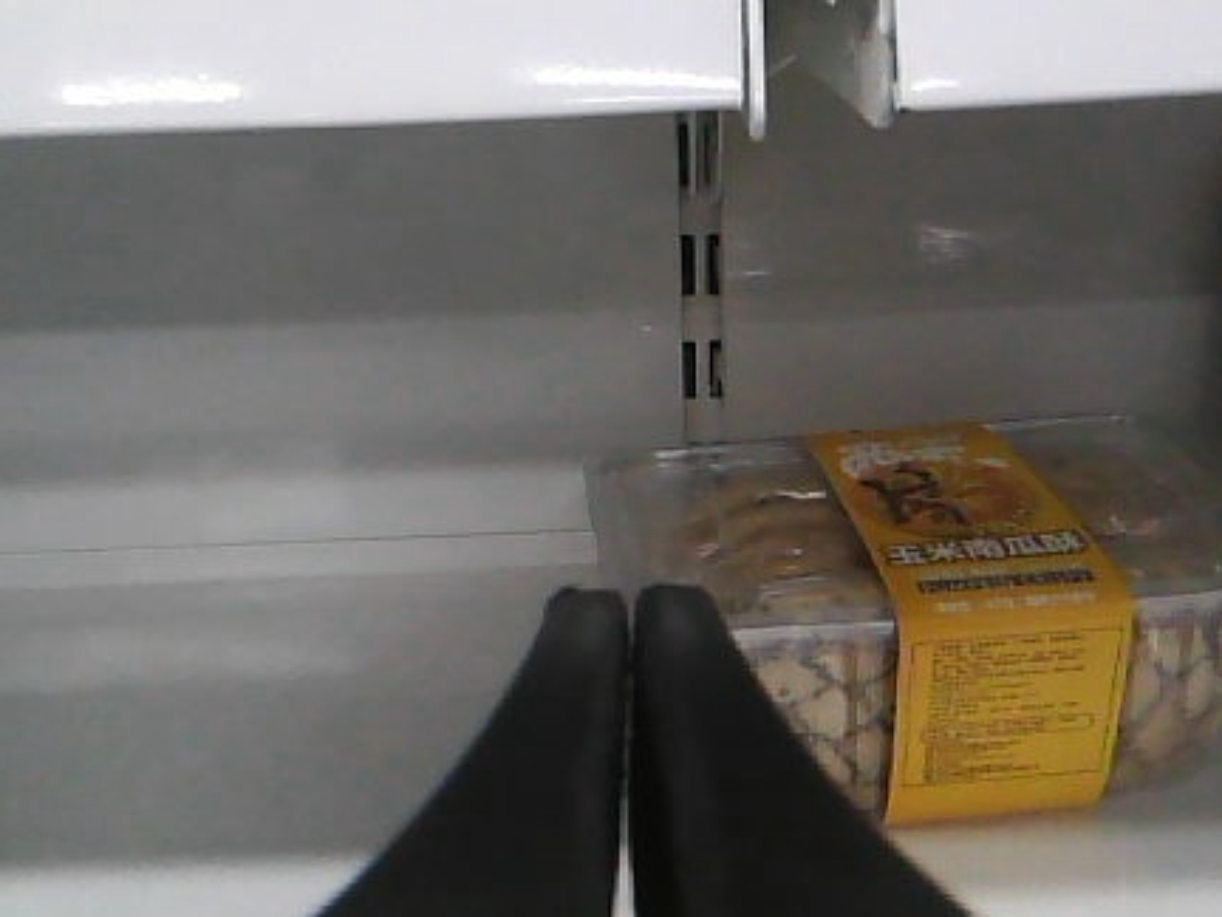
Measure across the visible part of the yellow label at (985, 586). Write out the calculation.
Physical span ~ 14.8 cm
Edge pixels: (953, 426), (1030, 809)
Span in pixels = sqrt((1030 - 953)**2 + (809 - 426)**2) = 391 px
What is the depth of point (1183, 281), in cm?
61.3
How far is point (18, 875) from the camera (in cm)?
46.9
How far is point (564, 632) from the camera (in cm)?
10.7
